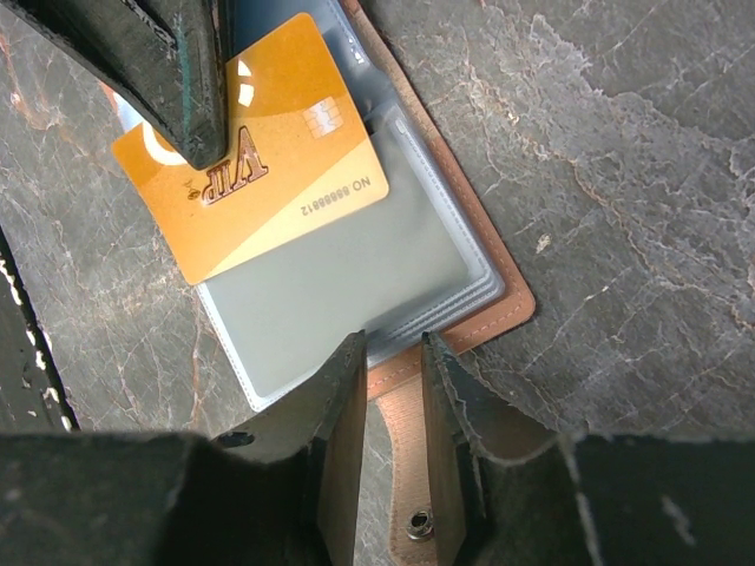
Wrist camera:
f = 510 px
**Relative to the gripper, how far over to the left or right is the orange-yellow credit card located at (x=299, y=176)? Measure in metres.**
0.028 metres left

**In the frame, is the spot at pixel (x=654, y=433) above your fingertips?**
no

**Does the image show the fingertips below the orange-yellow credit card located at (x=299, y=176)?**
yes

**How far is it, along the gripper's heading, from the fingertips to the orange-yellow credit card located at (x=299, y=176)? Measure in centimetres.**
4.0 centimetres

